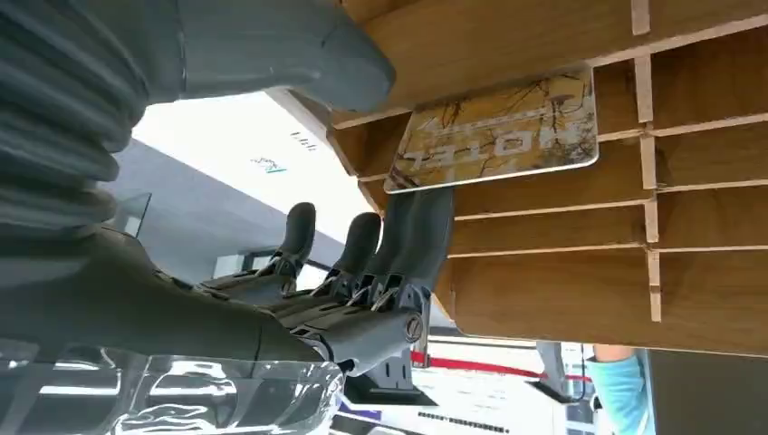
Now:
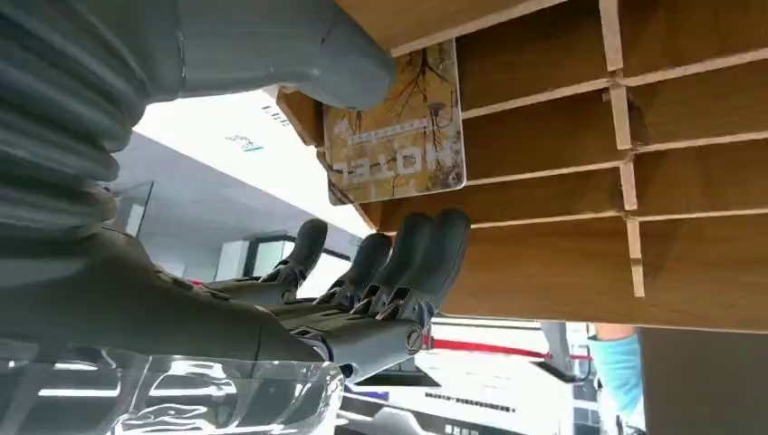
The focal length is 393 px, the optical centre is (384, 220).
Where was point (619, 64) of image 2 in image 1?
[650, 118]
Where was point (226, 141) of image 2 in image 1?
[250, 163]
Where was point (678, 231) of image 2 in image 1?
[691, 261]
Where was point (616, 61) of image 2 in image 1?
[647, 114]
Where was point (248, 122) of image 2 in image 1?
[275, 146]
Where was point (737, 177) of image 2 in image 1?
[751, 216]
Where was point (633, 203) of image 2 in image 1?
[655, 236]
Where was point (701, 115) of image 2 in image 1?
[720, 162]
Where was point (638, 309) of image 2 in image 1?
[655, 333]
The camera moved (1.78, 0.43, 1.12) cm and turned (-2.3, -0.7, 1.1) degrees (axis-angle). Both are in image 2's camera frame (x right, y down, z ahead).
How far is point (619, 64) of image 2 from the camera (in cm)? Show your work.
In image 1: (650, 118)
Lens distortion: small
Corrected for the turn = (650, 118) rotated by (2.3, 0.7, -1.1) degrees = (658, 95)
Parallax in x = 658 - 619 = 39 px
Pixels from centre = 658 - 384 = 274 px
Depth = (focal length · move right - pixels from centre · move ahead) / parallax = (393 · 1.78 - 274 · 1.12) / 39 = (699.54 - 306.88) / 39 = 392.66 / 39 = 10.1 cm
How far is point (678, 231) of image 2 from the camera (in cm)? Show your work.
In image 1: (691, 261)
Lens distortion: small
Corrected for the turn = (691, 261) rotated by (2.3, 0.7, -1.1) degrees = (698, 239)
Parallax in x = 698 - 678 = 20 px
Pixels from centre = 698 - 384 = 314 px
Depth = (focal length · move right - pixels from centre · move ahead) / parallax = (393 · 1.78 - 314 · 1.12) / 20 = (699.54 - 351.68) / 20 = 347.86 / 20 = 17.4 cm
